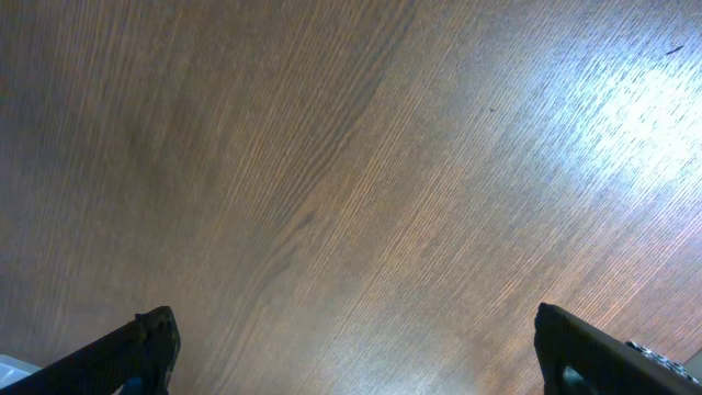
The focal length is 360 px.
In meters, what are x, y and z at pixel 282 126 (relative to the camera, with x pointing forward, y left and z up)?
(0.275, 0.051, 0.054)

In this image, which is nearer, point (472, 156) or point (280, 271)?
point (472, 156)

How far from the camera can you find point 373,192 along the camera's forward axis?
0.291 m

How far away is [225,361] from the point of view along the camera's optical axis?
0.361 meters

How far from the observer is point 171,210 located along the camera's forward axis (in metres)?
0.304

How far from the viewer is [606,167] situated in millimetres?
276

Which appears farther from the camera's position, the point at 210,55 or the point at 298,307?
the point at 298,307

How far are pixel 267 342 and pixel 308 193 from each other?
0.165 meters

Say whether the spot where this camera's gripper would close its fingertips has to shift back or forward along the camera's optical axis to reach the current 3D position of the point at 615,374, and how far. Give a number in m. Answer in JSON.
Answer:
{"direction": "back", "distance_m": 0.031}

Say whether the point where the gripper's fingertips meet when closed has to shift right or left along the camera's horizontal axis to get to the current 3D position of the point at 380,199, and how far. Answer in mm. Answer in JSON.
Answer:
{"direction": "right", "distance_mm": 27}

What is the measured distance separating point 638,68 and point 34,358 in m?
0.608

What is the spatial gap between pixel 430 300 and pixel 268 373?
0.606 feet

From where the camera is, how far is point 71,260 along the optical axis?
0.327m

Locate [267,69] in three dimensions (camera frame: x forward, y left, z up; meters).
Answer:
(0.261, 0.059, 0.093)

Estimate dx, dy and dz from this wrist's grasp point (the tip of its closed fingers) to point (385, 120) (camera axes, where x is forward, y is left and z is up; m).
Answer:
(0.175, -0.029, 0.092)

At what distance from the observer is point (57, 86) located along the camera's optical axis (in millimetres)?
272

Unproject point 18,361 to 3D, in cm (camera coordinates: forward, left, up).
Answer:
(37.2, 34.7, -17.4)

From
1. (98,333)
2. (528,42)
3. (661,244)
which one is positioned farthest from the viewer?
(98,333)

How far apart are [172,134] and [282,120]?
0.089 meters

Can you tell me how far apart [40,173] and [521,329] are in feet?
1.474

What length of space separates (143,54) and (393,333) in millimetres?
316

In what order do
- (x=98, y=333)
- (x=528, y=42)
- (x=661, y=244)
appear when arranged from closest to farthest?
(x=528, y=42), (x=661, y=244), (x=98, y=333)

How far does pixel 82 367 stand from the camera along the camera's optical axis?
0.067 m

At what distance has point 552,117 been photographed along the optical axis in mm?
265

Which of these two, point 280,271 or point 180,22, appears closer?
point 180,22

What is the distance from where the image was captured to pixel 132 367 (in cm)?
7.9

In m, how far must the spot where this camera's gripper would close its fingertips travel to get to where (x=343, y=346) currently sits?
0.277
